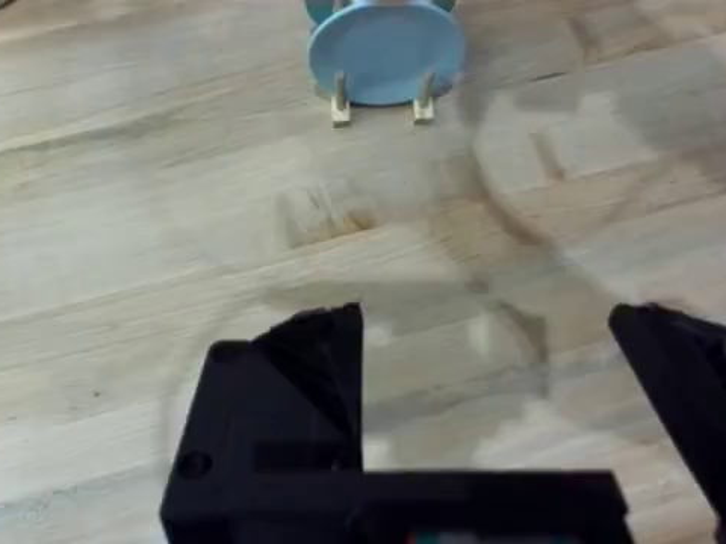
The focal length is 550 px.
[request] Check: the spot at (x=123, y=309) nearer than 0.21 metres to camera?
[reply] nope
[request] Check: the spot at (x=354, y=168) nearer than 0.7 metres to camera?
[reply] yep
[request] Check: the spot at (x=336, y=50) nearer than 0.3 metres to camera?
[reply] nope
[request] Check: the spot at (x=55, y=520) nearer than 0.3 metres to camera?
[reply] nope
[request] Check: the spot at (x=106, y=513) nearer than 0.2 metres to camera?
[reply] nope
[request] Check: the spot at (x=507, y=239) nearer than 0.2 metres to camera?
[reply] nope
